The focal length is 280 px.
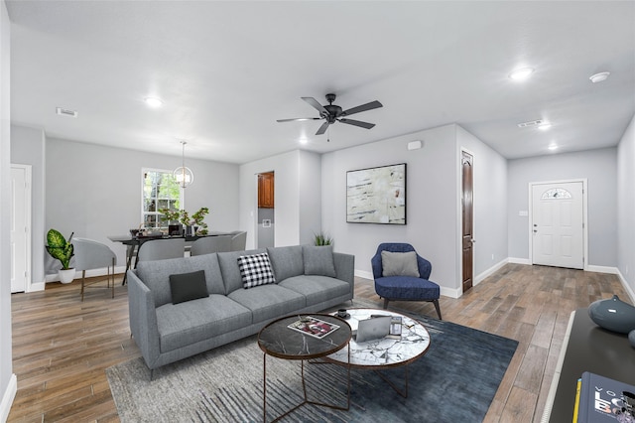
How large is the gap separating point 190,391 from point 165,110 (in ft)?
11.2

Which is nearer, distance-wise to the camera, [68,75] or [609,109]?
[68,75]

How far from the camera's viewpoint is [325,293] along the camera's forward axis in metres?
3.46

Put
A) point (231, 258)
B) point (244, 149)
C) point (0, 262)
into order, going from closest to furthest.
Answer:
point (0, 262)
point (231, 258)
point (244, 149)

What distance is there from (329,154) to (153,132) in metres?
3.46

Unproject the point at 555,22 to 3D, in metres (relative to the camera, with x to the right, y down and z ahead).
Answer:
(1.74, -1.38, 2.03)

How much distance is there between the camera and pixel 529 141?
5.32 m

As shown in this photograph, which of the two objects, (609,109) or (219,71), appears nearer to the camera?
(219,71)

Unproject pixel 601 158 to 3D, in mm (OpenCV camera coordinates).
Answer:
(6039, -1128, 5914)

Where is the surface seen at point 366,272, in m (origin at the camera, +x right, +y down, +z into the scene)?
(0.98, 1.22, 5.56)

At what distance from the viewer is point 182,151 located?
20.5 ft

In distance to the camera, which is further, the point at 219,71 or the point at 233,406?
the point at 219,71

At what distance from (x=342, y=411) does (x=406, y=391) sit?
50 cm

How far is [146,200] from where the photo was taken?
6.34m

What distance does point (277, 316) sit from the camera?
9.74 ft

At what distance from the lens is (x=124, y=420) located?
1815mm

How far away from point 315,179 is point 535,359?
189 inches

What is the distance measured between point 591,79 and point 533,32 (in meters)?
1.36

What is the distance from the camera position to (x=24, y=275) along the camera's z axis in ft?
14.9

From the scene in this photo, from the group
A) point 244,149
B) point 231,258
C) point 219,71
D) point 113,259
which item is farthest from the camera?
point 244,149

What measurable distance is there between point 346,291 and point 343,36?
2901 millimetres

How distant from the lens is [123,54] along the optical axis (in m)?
2.46

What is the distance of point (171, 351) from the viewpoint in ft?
7.49
